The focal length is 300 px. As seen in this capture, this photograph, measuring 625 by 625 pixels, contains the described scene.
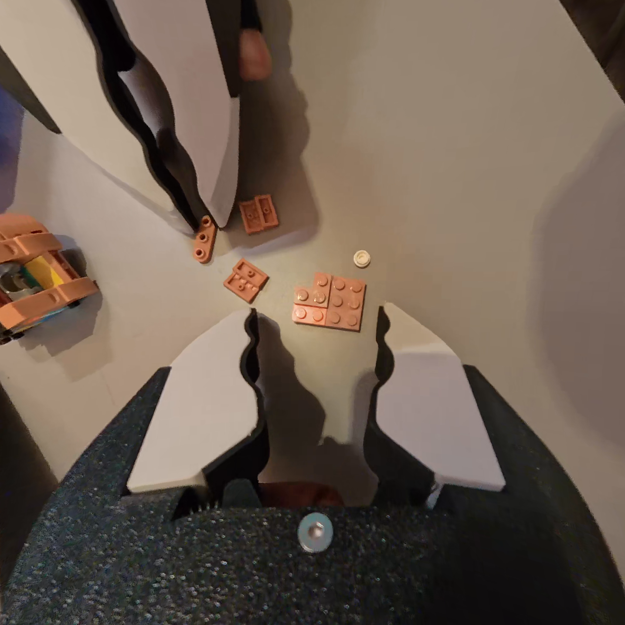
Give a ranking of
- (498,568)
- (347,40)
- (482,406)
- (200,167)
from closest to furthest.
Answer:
(498,568) → (482,406) → (200,167) → (347,40)

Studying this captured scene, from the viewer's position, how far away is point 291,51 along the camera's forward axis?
16.7cm

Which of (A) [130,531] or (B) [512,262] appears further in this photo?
(B) [512,262]

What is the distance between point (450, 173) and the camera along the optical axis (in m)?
0.15

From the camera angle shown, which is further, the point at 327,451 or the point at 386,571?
the point at 327,451

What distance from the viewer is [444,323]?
0.14 metres

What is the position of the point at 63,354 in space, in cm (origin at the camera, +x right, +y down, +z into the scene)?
(-12.8, 2.2, 15.6)

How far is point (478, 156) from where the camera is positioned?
15.2 centimetres

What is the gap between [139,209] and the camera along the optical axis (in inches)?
6.41

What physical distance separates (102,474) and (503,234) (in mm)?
177

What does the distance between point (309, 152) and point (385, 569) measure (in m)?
0.17

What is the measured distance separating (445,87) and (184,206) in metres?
0.14

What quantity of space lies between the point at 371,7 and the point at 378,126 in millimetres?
66

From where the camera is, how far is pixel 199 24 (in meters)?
0.10

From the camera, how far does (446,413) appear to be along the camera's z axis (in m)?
0.07

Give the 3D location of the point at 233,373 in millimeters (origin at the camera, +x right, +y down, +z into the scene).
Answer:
(-23, 18, 88)

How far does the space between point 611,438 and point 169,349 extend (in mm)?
215

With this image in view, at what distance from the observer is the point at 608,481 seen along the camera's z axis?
0.420ft

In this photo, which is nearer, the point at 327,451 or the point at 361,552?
the point at 361,552

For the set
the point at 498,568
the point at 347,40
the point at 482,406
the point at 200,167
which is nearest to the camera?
the point at 498,568

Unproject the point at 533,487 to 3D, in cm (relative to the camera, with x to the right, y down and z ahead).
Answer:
(4.5, 3.5, 5.7)

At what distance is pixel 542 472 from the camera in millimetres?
59

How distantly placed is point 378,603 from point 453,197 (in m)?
0.16
